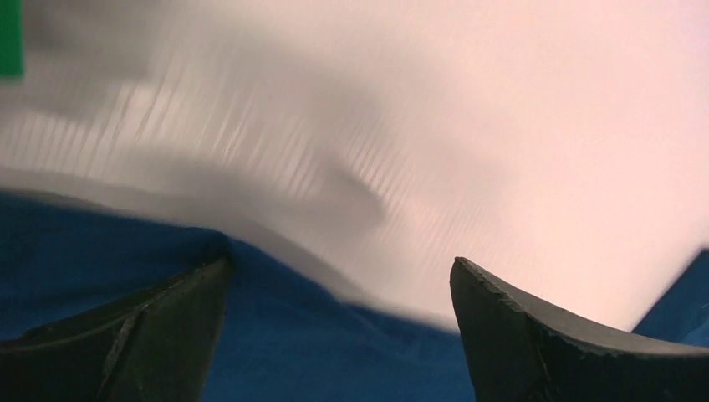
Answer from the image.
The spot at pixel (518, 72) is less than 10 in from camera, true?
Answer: yes
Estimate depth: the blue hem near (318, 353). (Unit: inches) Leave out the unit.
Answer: 7
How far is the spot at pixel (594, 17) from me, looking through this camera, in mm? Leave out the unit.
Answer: 185
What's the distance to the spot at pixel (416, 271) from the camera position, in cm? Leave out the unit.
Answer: 19
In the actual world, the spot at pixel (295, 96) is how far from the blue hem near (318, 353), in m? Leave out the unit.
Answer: 0.13
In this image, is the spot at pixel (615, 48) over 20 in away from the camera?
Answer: no
